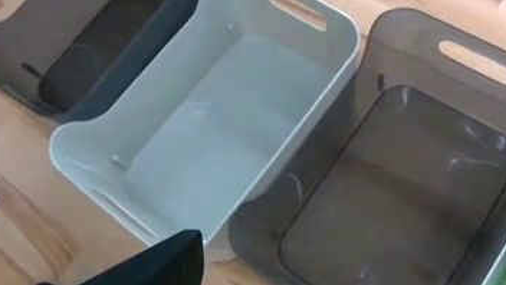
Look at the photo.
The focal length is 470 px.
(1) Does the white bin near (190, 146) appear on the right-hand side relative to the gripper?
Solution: No.
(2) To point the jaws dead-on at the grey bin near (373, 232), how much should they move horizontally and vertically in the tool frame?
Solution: 2.5 cm to the right, 10.3 cm down.
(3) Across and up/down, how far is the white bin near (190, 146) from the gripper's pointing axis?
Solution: 12.0 cm to the left, 5.6 cm down.
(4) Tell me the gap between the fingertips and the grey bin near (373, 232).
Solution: 23.5 cm.
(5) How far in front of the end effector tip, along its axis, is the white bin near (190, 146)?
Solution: 27.1 cm.
